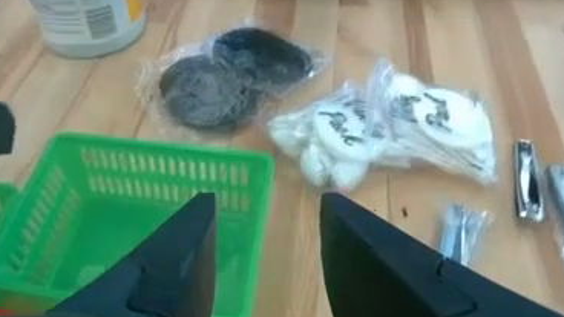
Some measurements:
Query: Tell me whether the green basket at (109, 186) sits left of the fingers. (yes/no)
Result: yes
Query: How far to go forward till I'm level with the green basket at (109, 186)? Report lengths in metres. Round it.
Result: Only counting the approach direction, the green basket at (109, 186) is forward of the fingertip plane by 0.22 m.
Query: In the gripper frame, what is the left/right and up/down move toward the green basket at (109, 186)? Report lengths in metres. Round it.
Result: The sideways and vertical offset from the gripper's axis to the green basket at (109, 186) is 0.10 m left and 0.11 m down.
